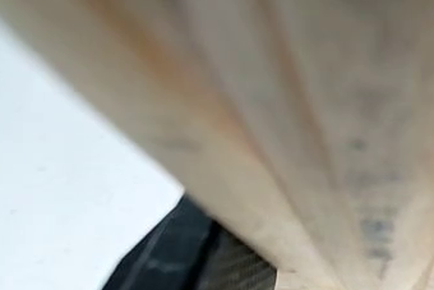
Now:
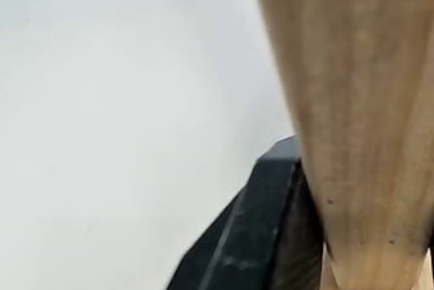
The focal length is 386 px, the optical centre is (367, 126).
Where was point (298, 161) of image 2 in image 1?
on the gripper
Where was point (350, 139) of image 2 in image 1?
moved
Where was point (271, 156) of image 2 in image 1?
on the gripper
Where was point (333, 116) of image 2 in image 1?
moved
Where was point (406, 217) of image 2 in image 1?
moved
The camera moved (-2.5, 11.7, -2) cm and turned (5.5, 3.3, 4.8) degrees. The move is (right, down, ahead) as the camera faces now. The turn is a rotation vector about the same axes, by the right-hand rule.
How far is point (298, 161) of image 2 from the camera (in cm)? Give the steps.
Same point in image 1: it moves with the camera, so can't triangulate
Depth by eye ≈ 7.2 cm
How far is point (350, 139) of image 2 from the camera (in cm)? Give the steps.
Same point in image 1: it moved, so can't triangulate
Depth by eye ≈ 5.6 cm
